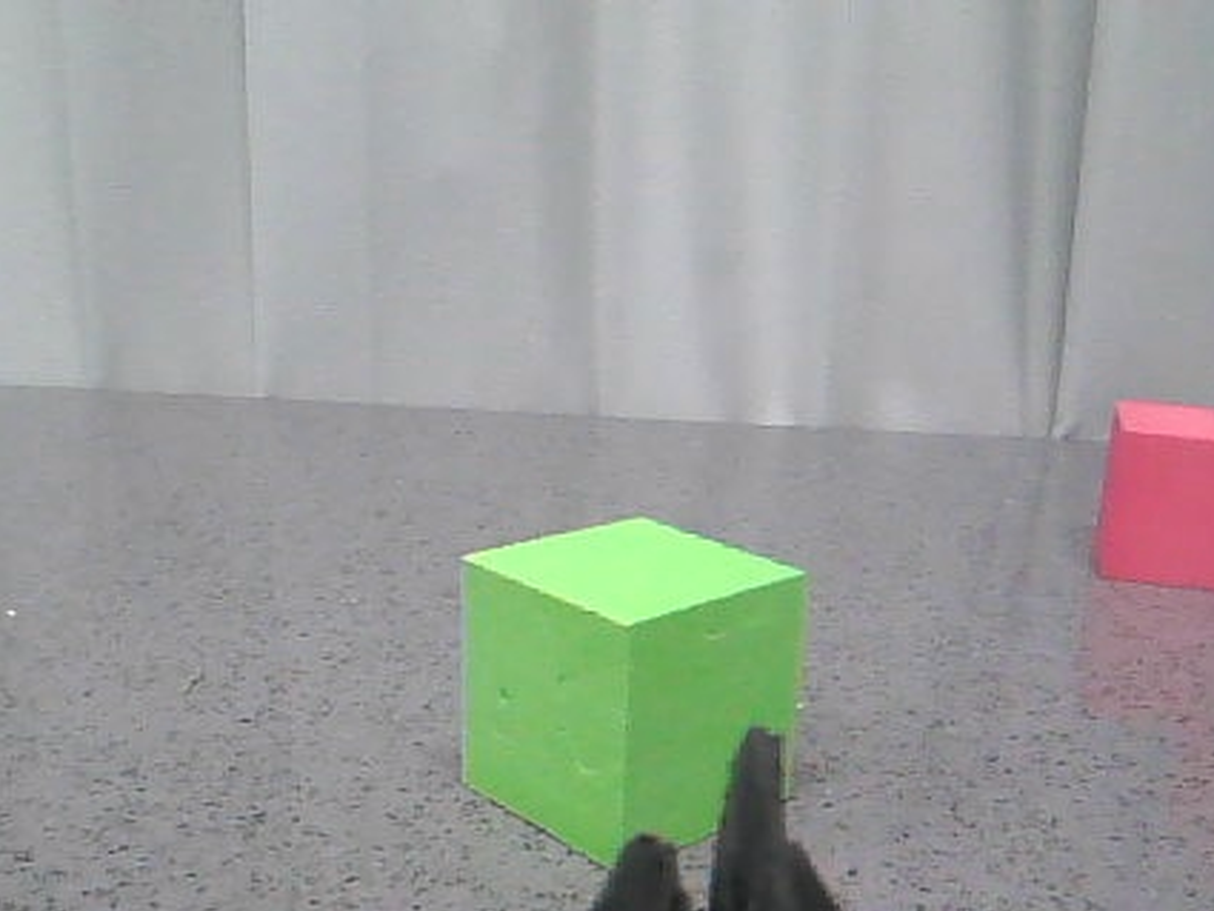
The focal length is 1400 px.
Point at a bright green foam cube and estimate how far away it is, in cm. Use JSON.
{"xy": [626, 643], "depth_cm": 30.1}
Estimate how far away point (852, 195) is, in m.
0.754
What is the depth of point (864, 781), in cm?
37.3
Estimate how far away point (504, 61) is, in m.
0.726
